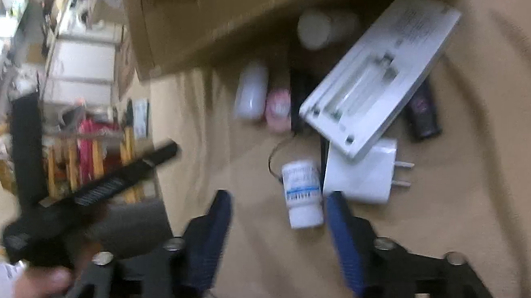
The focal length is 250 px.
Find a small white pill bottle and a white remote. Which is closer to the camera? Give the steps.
Small white pill bottle: at (302, 194), depth: about 17.5 cm
White remote: at (379, 80), depth: about 13.8 cm
Compare the depths: 13.8 < 17.5
Answer: white remote
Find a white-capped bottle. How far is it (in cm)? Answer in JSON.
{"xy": [322, 28], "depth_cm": 15.4}
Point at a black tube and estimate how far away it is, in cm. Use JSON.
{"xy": [423, 113], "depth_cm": 13.7}
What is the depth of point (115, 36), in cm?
226.7
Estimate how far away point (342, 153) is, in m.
0.152
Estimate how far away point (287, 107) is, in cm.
20.2
